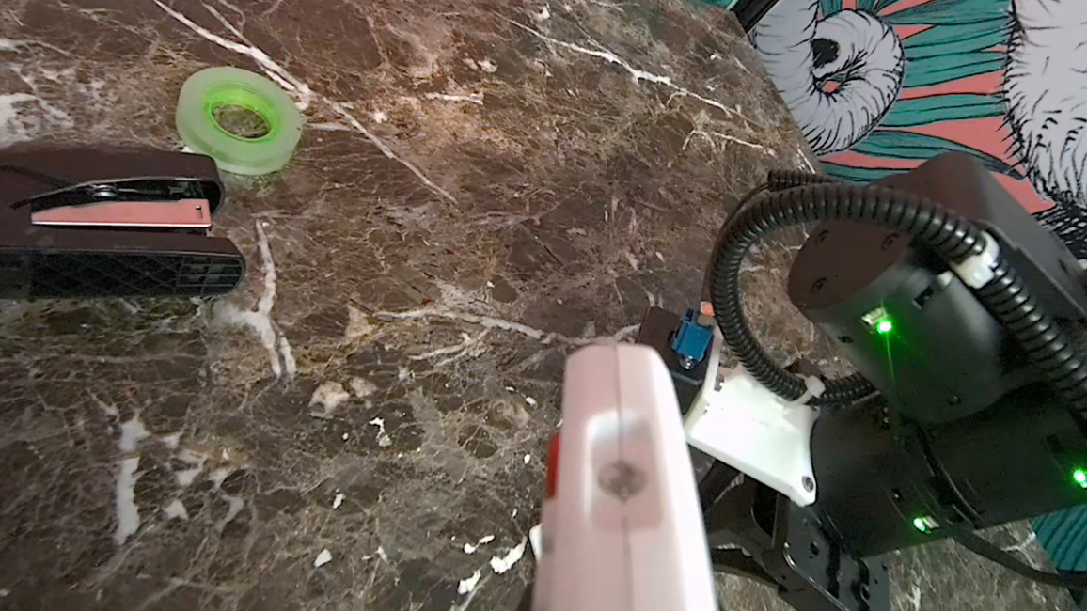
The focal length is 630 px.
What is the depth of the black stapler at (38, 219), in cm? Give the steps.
Physical size ≈ 4.8 cm
Edge pixels: (38, 150), (39, 296)
Apparent size = sqrt((39 - 38)^2 + (296 - 150)^2) = 146 px
Distance from the camera = focal length * physical size / apparent size = 630 * 4.8 / 146 = 20.7 cm
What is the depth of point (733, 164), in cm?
61.5
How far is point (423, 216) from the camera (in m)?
0.349
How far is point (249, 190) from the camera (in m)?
0.293
